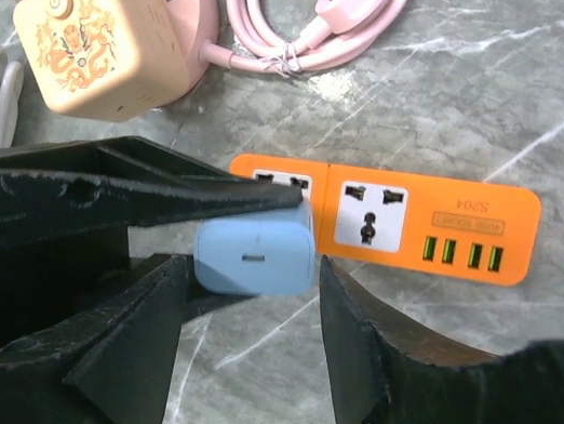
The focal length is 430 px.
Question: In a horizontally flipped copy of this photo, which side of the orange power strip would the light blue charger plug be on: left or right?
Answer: Right

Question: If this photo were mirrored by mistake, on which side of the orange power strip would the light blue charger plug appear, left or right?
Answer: Right

